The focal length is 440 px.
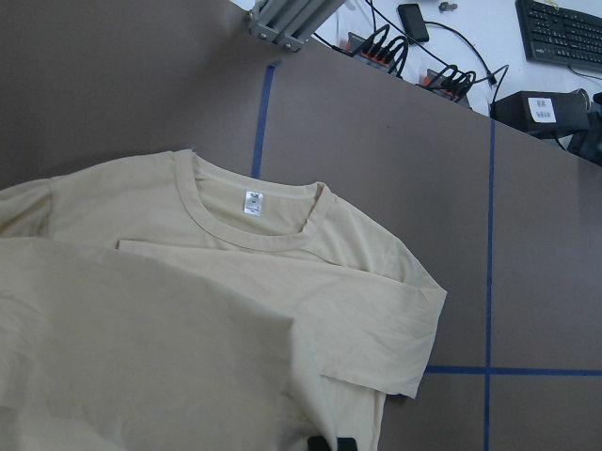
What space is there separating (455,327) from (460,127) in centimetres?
30.2

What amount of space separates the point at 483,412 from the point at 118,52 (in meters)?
0.65

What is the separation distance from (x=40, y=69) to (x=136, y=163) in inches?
4.58

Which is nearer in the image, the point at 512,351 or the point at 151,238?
the point at 151,238

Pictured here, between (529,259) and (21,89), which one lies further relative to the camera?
(529,259)

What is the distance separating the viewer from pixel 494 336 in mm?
649

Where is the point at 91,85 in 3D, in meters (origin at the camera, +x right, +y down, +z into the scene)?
(-0.201, -0.137, 0.418)

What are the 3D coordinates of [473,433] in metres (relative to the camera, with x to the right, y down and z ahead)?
(0.238, 0.285, 0.603)

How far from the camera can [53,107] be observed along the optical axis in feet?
1.31

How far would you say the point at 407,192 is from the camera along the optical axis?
60.3 cm

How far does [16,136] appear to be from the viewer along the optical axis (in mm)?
381

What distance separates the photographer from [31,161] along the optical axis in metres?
0.39

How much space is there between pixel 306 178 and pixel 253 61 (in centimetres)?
14.8

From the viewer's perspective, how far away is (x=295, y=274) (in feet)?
1.63

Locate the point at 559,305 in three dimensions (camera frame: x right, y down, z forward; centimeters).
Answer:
(43.6, 13.2, 73.9)

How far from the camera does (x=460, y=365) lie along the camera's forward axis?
1.995 ft

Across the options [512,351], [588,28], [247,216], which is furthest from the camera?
[588,28]

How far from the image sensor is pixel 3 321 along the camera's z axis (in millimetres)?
336

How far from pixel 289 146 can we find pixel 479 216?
332 millimetres

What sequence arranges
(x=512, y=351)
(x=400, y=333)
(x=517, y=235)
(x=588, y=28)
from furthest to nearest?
(x=588, y=28) → (x=517, y=235) → (x=512, y=351) → (x=400, y=333)

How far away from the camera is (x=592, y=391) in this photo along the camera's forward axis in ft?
2.48

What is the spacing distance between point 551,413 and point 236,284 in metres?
0.57

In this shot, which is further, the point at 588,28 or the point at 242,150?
the point at 588,28
